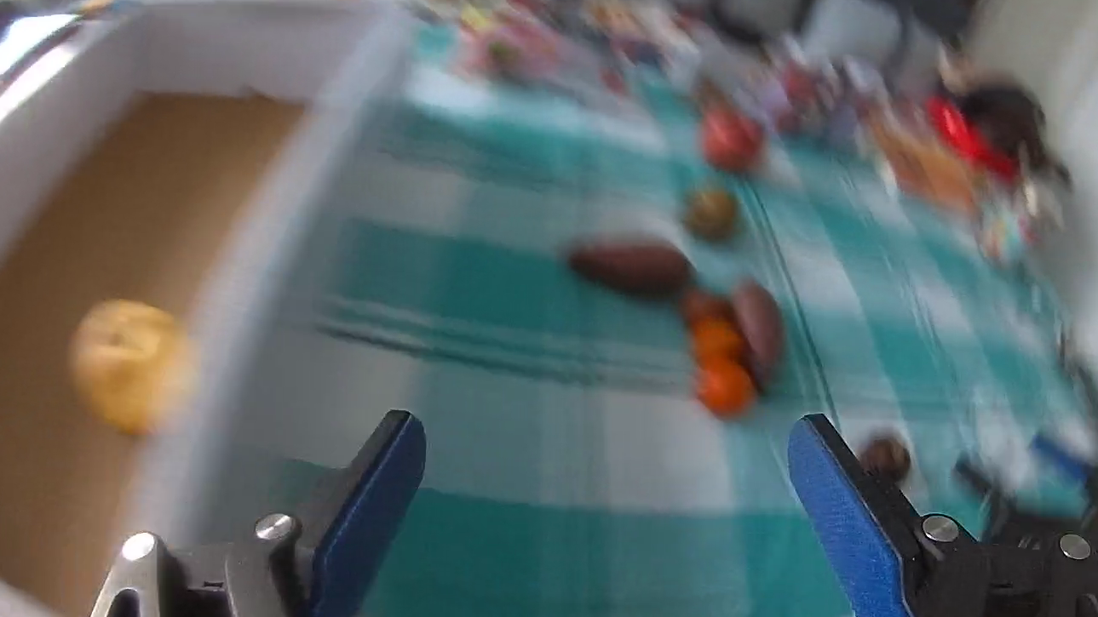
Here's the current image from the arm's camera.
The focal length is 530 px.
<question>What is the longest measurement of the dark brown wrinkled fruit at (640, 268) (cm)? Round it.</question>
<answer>about 8 centimeters</answer>
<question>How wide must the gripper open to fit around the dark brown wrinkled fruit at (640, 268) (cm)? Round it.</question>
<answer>about 3 centimeters</answer>
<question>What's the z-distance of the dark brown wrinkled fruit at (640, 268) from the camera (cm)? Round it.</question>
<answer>about 34 centimeters</answer>
